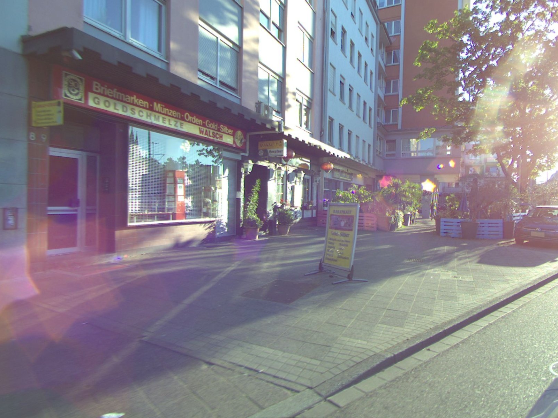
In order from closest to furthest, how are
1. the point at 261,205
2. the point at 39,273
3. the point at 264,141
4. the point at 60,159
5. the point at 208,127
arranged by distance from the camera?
1. the point at 39,273
2. the point at 60,159
3. the point at 208,127
4. the point at 264,141
5. the point at 261,205

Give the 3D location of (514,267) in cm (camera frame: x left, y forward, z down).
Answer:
(-536, 771, 128)

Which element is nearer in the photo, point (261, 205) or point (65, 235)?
point (65, 235)

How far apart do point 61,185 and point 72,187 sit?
9.2 inches

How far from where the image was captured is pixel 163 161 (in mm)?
9593

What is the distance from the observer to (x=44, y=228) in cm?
627

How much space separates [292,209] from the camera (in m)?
15.4

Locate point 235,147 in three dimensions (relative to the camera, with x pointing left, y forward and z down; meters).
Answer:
(1.39, 11.21, -1.90)

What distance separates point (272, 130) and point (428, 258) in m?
6.14

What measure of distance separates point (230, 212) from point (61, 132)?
199 inches

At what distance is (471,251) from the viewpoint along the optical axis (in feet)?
33.9

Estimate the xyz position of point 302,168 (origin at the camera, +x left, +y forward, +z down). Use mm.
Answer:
(-1096, 16178, -1847)

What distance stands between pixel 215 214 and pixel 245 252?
2364mm

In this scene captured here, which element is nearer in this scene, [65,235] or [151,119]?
[65,235]

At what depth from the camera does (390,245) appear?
453 inches

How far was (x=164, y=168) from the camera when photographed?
30.5ft

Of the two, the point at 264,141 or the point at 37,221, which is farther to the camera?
the point at 264,141

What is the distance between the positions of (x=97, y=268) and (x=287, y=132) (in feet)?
24.1

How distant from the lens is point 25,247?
6.02 metres

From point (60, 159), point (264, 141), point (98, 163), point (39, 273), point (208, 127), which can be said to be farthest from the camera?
point (264, 141)

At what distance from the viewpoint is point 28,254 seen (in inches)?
239

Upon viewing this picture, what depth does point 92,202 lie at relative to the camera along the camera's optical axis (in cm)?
788

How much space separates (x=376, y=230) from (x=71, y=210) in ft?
40.7
